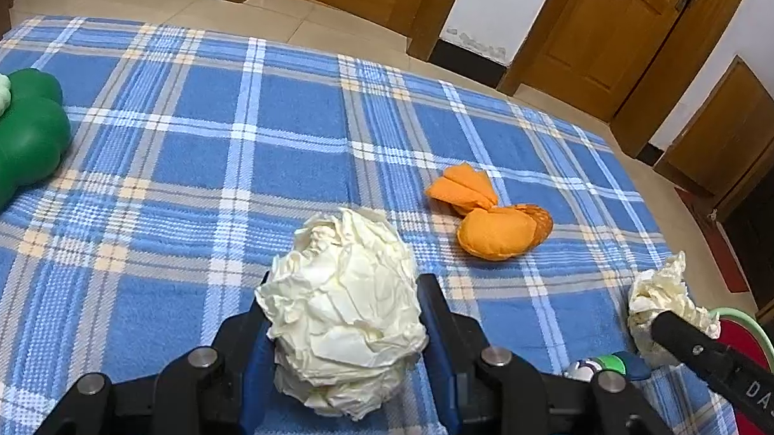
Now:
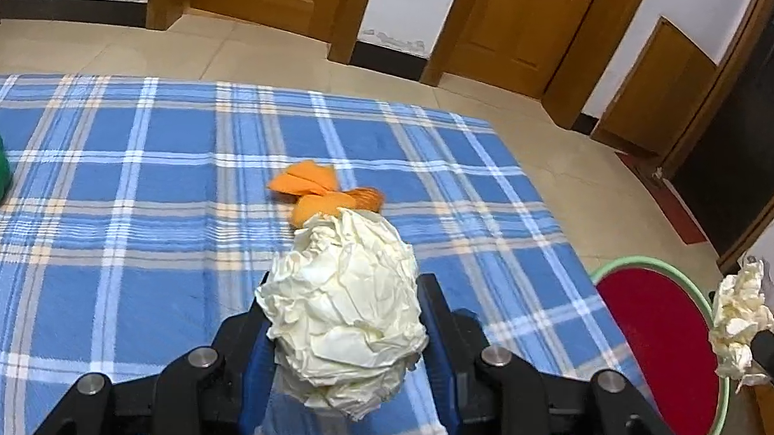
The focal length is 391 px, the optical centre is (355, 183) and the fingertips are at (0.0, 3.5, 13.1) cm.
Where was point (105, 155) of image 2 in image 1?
[204, 125]
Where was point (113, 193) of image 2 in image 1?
[219, 178]
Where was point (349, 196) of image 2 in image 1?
[523, 214]
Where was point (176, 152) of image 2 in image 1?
[299, 133]
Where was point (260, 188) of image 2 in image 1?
[410, 191]
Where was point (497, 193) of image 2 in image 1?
[627, 220]
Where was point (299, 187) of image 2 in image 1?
[462, 196]
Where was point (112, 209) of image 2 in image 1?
[219, 201]
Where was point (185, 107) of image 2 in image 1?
[303, 78]
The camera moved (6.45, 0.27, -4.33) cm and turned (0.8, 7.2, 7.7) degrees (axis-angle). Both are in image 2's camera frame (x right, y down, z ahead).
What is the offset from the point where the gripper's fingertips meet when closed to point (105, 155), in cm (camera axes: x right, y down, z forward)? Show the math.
In image 1: (204, 125)
Lens distortion: too large to triangulate
Depth by eye ≈ 22.9 cm
Right of the camera ≈ -17.2 cm
Down from the camera ≈ -2.0 cm
Offset = (right, down, depth) − fingertips = (-17.2, -2.0, 22.9) − (0.0, 3.5, 13.1) = (-17.2, -5.5, 9.8) cm
Between the fingers? no
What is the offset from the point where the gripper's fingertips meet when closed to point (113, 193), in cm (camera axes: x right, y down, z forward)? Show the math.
In image 1: (219, 178)
Lens distortion: too large to triangulate
Depth by eye ≈ 20.9 cm
Right of the camera ≈ -15.0 cm
Down from the camera ≈ 0.6 cm
Offset = (right, down, depth) − fingertips = (-15.0, 0.6, 20.9) − (0.0, 3.5, 13.1) = (-15.0, -2.9, 7.8) cm
Between the fingers? no
